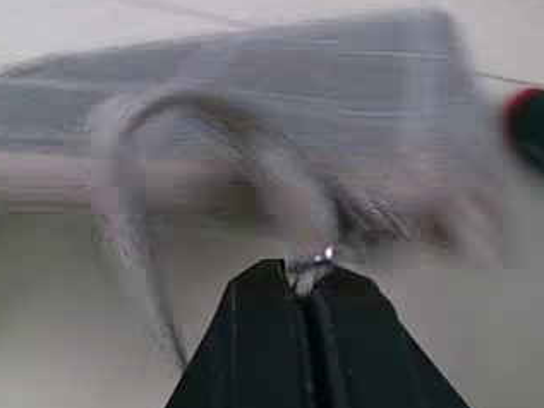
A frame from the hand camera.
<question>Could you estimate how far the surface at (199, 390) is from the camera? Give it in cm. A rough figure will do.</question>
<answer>~7 cm</answer>
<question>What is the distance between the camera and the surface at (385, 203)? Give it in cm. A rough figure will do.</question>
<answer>~10 cm</answer>
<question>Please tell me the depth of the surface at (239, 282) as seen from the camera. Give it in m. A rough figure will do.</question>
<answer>~0.08 m</answer>
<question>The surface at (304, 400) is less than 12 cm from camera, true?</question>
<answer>yep</answer>
